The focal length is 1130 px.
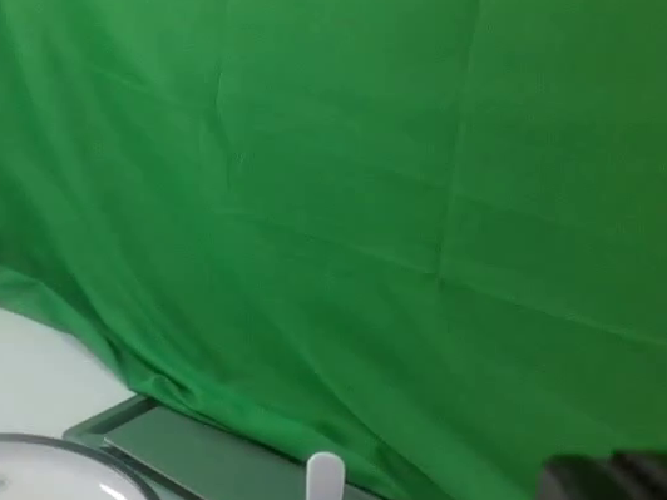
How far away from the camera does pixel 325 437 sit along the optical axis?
79.2 centimetres

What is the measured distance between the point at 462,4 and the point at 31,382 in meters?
0.409

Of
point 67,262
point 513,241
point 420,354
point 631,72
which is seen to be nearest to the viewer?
point 631,72

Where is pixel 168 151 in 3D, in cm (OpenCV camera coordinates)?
(-12.0, -7.2, 82.0)

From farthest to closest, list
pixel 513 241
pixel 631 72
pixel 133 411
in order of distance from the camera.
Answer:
pixel 133 411
pixel 513 241
pixel 631 72

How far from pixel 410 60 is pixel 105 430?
0.327 meters

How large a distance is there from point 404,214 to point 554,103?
120 mm

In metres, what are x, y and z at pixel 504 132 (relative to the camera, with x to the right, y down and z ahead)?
(0.099, -0.069, 0.685)

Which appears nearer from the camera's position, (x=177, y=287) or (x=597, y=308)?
(x=597, y=308)

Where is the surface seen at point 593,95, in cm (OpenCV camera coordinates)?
(14.3, -8.6, 65.4)

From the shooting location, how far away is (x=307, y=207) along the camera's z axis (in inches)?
30.28

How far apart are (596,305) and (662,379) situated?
5.4 cm

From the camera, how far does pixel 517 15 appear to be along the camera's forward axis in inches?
26.21

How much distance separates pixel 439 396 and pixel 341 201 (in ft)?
0.465

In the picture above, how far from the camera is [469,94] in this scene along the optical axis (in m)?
0.692

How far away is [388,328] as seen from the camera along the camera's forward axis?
75.8 cm

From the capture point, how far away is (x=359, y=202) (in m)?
0.748

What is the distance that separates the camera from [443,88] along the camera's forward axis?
2.296ft

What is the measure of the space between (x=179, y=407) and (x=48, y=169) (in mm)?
225

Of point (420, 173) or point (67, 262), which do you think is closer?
point (420, 173)

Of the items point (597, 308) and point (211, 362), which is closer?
point (597, 308)

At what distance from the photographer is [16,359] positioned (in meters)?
0.849

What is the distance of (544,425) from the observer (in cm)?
71.6
